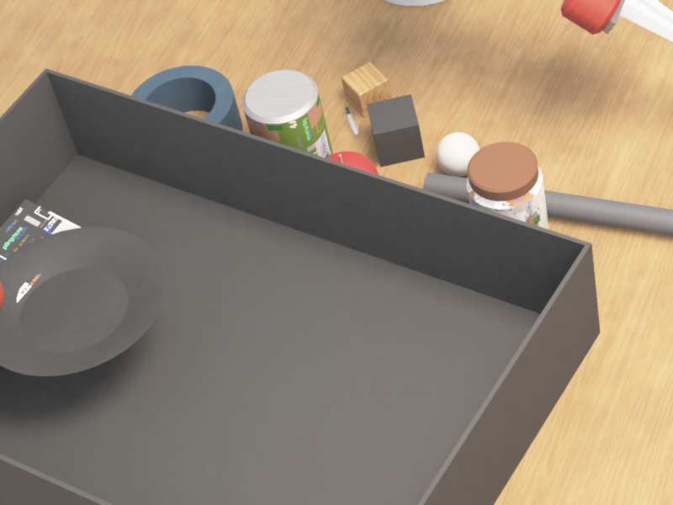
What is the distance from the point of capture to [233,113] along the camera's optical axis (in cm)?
186.7

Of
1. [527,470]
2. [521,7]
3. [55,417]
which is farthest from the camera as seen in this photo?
[521,7]

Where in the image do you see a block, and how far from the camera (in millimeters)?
(395, 130), 1800 millimeters

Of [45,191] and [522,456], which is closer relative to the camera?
[522,456]

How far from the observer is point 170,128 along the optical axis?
1781mm

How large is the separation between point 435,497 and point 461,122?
1.760 ft

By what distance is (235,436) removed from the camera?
1.64 m

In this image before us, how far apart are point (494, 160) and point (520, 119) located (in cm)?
23.5

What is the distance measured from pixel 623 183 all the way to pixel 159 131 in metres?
0.45

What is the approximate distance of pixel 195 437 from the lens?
164.2 centimetres

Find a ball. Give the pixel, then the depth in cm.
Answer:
(456, 153), 177.6 cm

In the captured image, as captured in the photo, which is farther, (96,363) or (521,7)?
(521,7)

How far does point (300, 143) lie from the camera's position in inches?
69.61

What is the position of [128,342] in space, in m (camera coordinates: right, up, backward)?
(-0.184, -0.080, -1.626)

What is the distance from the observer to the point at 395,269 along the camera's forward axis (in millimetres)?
1735

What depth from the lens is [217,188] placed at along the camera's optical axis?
1.81 meters

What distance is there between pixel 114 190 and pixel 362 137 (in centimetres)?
25.6

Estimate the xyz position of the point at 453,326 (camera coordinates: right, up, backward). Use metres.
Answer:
(0.106, -0.068, -1.678)

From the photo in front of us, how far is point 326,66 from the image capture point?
194.7 cm
